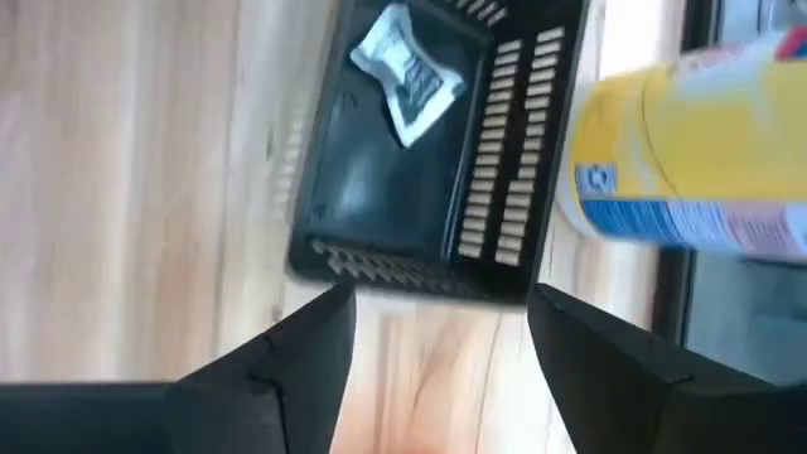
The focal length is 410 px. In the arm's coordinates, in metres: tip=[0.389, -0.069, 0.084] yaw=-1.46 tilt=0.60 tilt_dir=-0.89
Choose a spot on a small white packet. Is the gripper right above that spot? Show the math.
Small white packet: pixel (424, 86)
Going straight down, the gripper lands at: (349, 267)
Error right in the image: about 0.048 m
Error up in the image: about 0.085 m
Image right, in the arm's axes = (cos(yaw), sin(yaw)) = (cos(-1.46), sin(-1.46)) = (0.111, -0.994)
Image up, in the arm's axes = (-sin(yaw), cos(yaw)) = (0.994, 0.111)
Move = error right * image right + error up * image up = 0.048 * (0.111, -0.994) + 0.085 * (0.994, 0.111) = (0.090, -0.038) m
Target = tip + move = (0.389, -0.069) + (0.090, -0.038) = (0.479, -0.107) m
Length of the move = sqrt(0.090^2 + (-0.038)^2) = 0.098 m
Lined up (within 0.02 m)? 0.098 >= 0.02, so no
